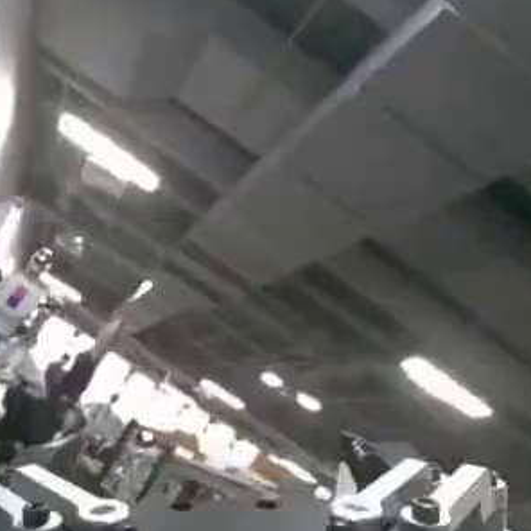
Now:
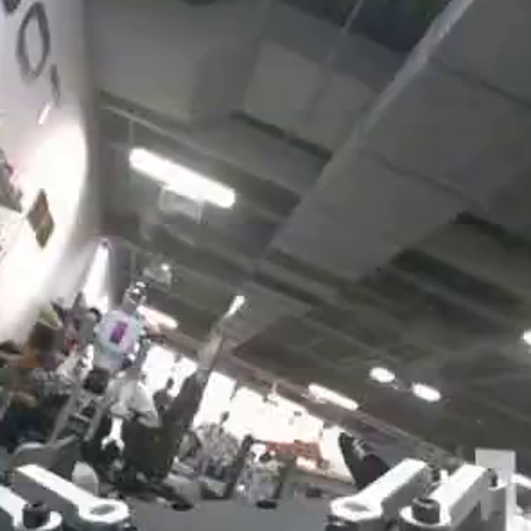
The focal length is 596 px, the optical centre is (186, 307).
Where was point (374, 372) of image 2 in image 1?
[264, 376]
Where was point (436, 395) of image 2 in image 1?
[317, 406]
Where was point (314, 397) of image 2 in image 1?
[205, 392]
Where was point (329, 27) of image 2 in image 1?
[275, 34]
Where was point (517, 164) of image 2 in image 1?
[422, 202]
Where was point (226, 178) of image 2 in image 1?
[153, 161]
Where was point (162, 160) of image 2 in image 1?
[92, 130]
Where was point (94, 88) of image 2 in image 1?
[32, 41]
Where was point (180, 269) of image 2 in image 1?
[92, 245]
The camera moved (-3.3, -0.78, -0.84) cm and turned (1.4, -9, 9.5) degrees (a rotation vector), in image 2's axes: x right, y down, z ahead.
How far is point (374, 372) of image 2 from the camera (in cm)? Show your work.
Same point in image 1: (264, 376)
Lens distortion: small
With the camera's turn undone = (264, 376) rotated by (-1.4, 9, -9.5) degrees = (374, 371)
Shift in y = 371 - 372 = -1 px, too small to triangulate
Depth ~ 922.5 cm
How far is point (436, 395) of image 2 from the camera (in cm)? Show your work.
Same point in image 1: (317, 406)
Lens distortion: small
With the camera's turn undone = (317, 406) rotated by (-1.4, 9, -9.5) degrees = (437, 394)
Shift in x = 437 - 436 = 1 px, too small to triangulate
Depth ~ 905.6 cm
